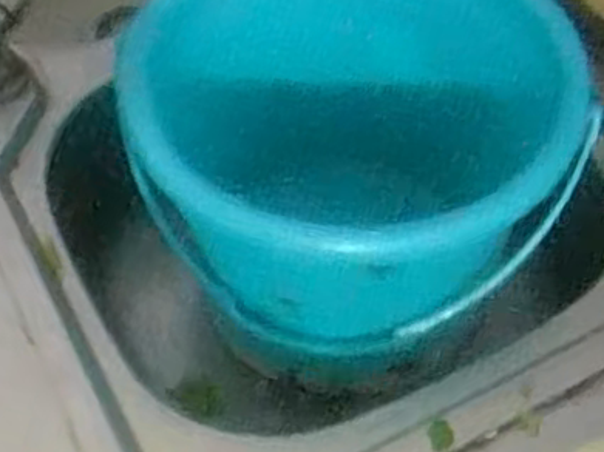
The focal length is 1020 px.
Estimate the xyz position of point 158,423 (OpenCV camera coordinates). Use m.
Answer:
(-0.081, 0.111, 0.584)

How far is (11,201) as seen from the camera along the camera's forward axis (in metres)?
0.671

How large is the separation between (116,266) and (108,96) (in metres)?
0.136

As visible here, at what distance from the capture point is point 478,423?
562 millimetres

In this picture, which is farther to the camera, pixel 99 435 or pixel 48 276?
pixel 48 276

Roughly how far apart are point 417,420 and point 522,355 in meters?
0.078

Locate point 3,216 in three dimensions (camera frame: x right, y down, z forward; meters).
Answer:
(-0.188, -0.006, 0.647)

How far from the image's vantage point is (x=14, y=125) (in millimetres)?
702

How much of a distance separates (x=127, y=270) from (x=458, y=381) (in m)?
0.295

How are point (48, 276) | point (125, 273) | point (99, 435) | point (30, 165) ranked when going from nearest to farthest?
1. point (99, 435)
2. point (48, 276)
3. point (30, 165)
4. point (125, 273)

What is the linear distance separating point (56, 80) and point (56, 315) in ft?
0.701

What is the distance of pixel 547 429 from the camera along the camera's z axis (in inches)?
22.21

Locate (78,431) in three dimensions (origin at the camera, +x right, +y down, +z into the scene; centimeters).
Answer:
(-12.1, 11.0, 55.9)

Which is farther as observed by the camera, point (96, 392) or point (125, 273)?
point (125, 273)

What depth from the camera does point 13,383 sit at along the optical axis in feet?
1.869

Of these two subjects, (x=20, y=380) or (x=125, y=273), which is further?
(x=125, y=273)

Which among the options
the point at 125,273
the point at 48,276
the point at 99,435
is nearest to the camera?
the point at 99,435

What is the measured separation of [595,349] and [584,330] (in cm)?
3.7

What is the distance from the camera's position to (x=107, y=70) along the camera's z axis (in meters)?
0.725

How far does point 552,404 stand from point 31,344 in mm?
294

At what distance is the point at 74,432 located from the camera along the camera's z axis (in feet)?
1.831

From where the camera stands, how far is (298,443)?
0.578 m

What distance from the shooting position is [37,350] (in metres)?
0.585
